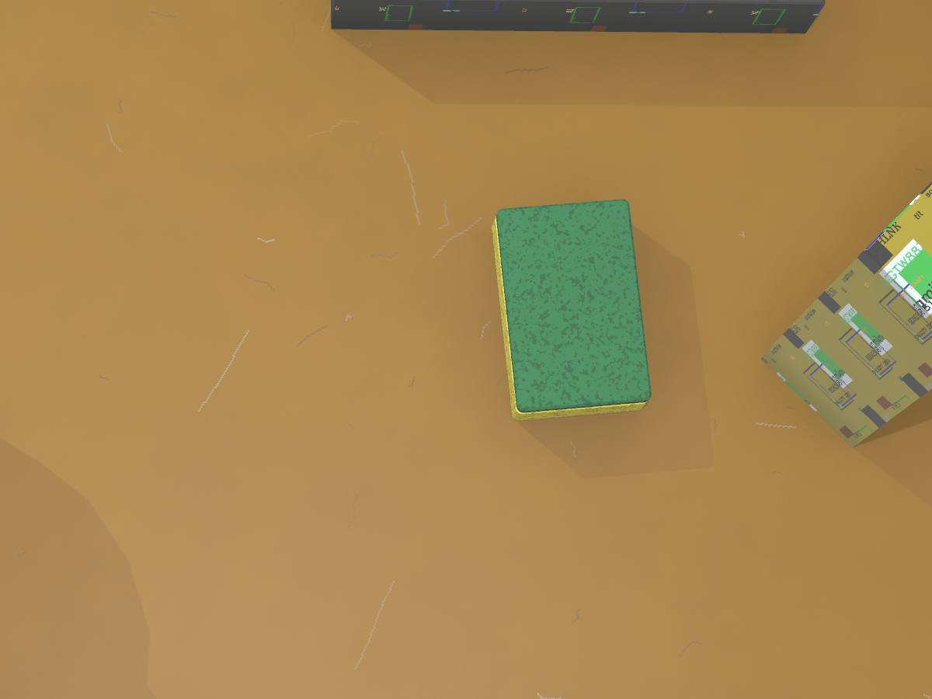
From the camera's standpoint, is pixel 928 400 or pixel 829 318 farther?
pixel 928 400

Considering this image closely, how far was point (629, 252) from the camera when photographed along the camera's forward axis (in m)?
1.24

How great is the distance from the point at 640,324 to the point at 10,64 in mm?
302

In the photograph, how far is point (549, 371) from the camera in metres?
1.22

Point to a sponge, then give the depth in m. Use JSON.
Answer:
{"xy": [571, 309], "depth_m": 1.229}

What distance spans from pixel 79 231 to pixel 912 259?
385 millimetres

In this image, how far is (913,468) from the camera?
4.121 feet

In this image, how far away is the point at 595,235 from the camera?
123.7 centimetres

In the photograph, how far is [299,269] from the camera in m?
1.25

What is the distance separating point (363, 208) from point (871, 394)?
24.3 cm

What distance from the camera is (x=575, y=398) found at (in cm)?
122.2

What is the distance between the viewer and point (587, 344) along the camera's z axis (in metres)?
1.23

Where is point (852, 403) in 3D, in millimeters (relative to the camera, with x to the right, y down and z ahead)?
(165, 23, 1208)

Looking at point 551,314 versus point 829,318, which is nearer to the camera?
point 829,318

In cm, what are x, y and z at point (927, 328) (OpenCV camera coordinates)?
(17.5, -0.8, 107.0)

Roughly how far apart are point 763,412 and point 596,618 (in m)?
0.12

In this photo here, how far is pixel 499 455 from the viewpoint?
48.85 inches
